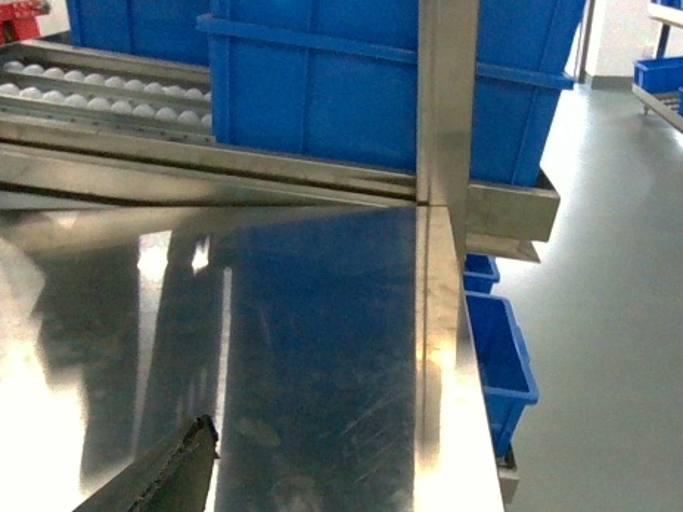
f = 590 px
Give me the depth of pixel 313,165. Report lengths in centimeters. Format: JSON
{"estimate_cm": 78.3}
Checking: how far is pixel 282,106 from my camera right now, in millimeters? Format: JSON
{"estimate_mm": 812}
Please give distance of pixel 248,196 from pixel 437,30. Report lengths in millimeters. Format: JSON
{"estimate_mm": 310}
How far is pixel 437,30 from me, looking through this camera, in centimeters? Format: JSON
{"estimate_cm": 65.2}
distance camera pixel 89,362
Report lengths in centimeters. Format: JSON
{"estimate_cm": 47.4}
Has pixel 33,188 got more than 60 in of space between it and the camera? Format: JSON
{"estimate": false}
